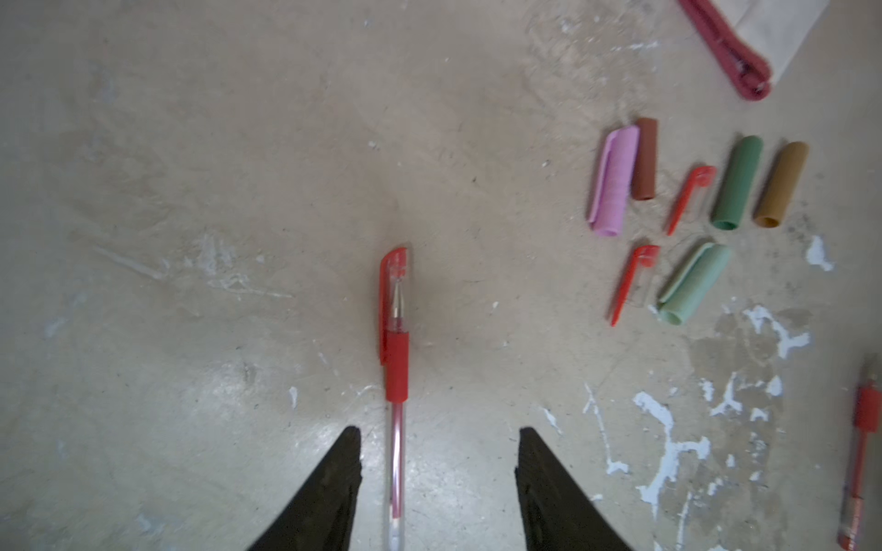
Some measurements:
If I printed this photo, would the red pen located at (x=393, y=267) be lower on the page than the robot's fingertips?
no
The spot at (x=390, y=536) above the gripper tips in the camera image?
no
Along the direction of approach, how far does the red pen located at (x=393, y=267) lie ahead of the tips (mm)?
64
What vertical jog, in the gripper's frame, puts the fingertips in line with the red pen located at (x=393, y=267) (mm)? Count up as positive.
27
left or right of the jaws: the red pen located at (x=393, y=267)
left
